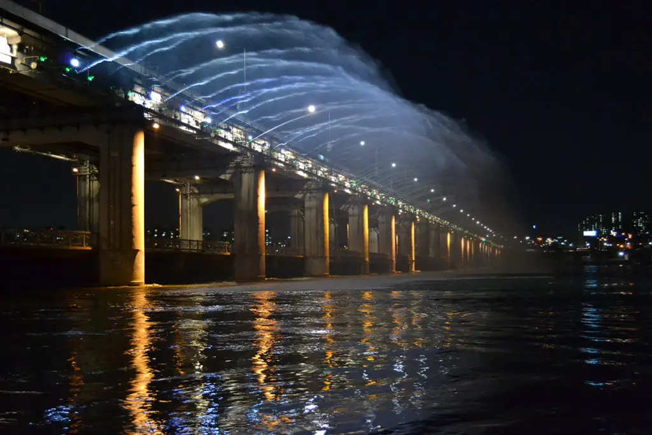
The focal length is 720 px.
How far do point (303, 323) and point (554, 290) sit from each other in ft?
77.6

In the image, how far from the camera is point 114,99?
4575cm

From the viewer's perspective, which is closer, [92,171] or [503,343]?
[503,343]

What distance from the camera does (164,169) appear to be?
72.8 meters

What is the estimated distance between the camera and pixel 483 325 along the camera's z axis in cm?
1814

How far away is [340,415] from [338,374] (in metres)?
2.70

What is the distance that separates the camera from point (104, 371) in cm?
1098

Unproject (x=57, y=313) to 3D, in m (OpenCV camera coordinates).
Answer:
(-8.58, 3.07, 23.12)

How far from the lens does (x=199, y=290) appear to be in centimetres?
4184

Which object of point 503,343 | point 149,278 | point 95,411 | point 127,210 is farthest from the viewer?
point 149,278

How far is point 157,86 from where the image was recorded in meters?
49.7

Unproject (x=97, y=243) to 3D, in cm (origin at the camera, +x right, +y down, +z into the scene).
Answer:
(-1565, 179, 4959)

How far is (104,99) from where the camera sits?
45.5m

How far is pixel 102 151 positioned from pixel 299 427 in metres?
42.2

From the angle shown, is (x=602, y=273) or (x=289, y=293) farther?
(x=602, y=273)

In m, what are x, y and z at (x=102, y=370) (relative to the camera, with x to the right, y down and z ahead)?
(-3.42, 2.35, 11.10)

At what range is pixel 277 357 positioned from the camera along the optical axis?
40.9 feet

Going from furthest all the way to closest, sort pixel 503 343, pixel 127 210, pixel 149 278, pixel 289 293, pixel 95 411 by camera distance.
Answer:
pixel 149 278 > pixel 127 210 > pixel 289 293 > pixel 503 343 > pixel 95 411

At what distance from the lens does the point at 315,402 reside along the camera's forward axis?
27.9 feet

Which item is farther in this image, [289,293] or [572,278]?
[572,278]

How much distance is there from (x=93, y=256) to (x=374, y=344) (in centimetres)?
3833

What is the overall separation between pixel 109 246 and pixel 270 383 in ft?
125

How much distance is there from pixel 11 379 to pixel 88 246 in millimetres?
39088
